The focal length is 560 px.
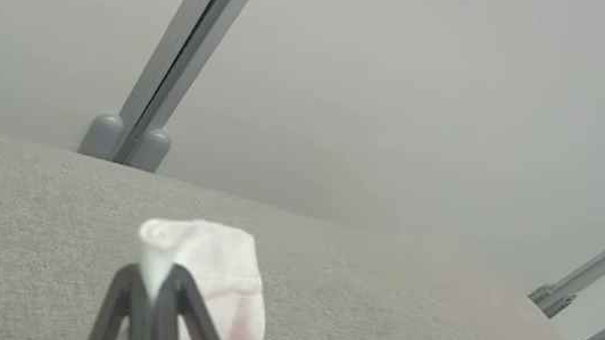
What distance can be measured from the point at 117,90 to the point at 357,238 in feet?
1.085

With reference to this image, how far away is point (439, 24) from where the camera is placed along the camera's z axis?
2.533ft

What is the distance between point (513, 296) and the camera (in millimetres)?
685

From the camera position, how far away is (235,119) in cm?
74.6

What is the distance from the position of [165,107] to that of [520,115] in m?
0.557

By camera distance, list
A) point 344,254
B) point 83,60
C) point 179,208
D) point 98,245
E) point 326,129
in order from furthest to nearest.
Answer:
point 326,129
point 83,60
point 344,254
point 179,208
point 98,245

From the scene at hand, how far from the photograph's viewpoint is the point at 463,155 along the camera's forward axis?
96.5cm

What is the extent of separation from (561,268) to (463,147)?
587 mm

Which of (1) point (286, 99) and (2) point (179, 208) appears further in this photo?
(1) point (286, 99)

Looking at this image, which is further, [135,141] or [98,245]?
[135,141]

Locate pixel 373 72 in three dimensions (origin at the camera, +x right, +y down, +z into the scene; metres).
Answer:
(0.088, -0.125, 0.780)

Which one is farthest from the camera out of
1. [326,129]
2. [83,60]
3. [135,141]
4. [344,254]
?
[326,129]

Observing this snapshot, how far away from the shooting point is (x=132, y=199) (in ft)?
1.177

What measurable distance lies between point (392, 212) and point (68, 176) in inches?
28.67

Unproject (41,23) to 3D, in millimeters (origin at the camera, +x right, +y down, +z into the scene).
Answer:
(-270, -158, 557)

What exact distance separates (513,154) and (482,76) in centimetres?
20.3

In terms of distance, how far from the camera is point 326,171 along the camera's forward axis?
0.875 meters

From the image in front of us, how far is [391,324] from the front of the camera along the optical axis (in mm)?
434

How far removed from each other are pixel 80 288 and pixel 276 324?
0.425 feet

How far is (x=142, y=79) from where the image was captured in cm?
65.1

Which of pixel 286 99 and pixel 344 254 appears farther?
pixel 286 99

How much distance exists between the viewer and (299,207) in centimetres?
90.3

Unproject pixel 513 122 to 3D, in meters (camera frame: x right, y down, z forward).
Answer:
(0.315, -0.068, 0.956)
